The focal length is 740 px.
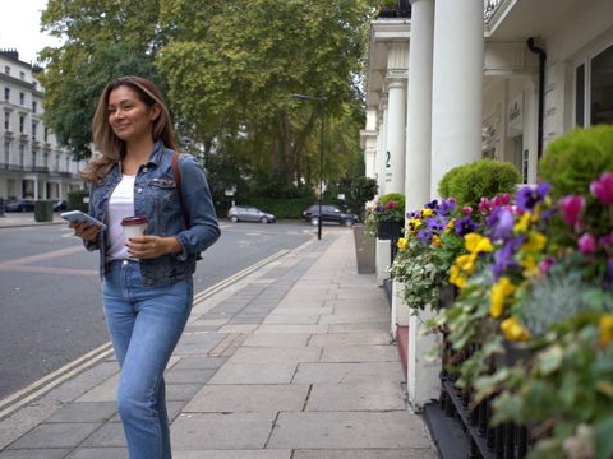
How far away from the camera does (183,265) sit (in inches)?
127

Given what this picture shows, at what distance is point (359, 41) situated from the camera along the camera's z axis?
3809cm

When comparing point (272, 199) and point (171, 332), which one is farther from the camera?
point (272, 199)

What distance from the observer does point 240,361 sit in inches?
265

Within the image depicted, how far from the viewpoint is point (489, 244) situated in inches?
82.9

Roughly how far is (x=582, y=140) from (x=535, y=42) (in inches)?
286

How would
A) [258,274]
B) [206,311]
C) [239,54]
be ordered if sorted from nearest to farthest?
[206,311], [258,274], [239,54]

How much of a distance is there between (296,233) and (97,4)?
1873 cm

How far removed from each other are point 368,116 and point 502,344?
117 ft

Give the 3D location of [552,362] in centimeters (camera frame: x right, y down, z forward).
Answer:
(42, 23, 126)

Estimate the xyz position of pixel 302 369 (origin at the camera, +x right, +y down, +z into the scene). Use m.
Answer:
(-0.04, 1.20, 6.34)

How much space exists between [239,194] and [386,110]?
38.3 metres

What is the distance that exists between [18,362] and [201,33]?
34.5 metres

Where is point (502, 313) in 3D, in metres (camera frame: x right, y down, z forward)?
(0.45, 0.19, 1.72)

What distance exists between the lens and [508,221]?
6.10ft

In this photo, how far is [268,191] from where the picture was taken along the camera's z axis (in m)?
52.1

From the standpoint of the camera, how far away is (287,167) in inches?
2029

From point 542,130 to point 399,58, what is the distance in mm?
3175

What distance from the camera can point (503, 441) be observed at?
120 inches

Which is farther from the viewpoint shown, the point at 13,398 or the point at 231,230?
the point at 231,230

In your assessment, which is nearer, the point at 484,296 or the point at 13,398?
the point at 484,296

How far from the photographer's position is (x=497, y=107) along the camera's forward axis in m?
12.5

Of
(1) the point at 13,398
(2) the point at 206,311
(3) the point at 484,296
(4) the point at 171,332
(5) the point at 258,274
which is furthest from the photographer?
(5) the point at 258,274
